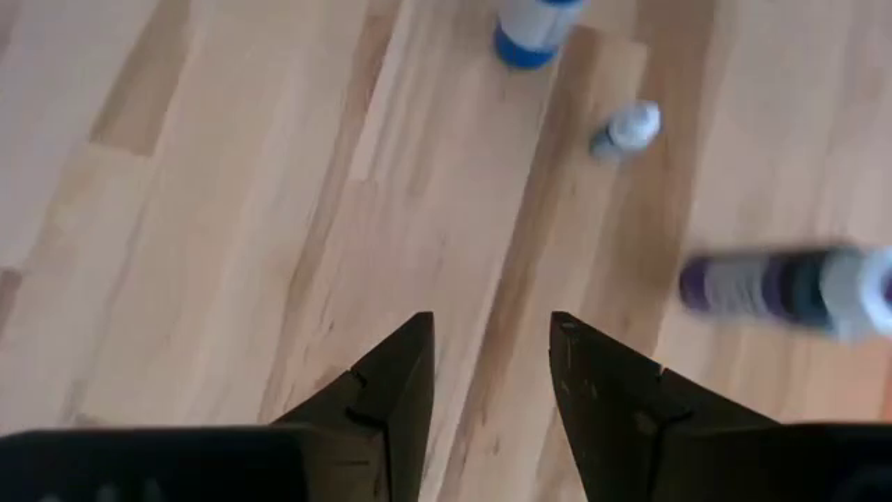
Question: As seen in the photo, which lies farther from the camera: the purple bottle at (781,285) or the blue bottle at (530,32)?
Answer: blue bottle

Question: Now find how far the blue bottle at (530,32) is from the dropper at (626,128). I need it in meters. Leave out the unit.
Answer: 0.060

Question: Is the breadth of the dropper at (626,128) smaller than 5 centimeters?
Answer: Yep

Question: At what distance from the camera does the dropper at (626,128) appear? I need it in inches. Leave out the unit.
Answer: 7.8

